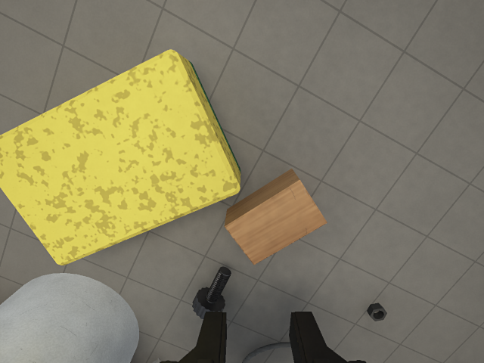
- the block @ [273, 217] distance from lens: 13.2 cm
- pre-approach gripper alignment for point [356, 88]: 5.1 cm right; 11.1 cm up
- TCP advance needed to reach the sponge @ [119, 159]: 1.2 cm
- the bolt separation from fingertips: 3.7 cm
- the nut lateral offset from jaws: 8.2 cm right
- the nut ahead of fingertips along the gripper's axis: 3.2 cm
